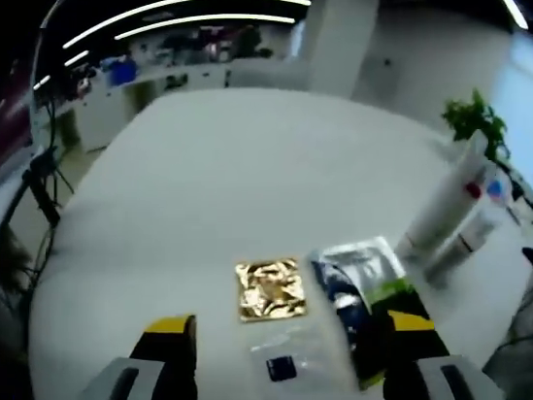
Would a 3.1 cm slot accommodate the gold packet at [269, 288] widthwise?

No

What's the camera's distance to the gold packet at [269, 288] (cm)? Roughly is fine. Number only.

19

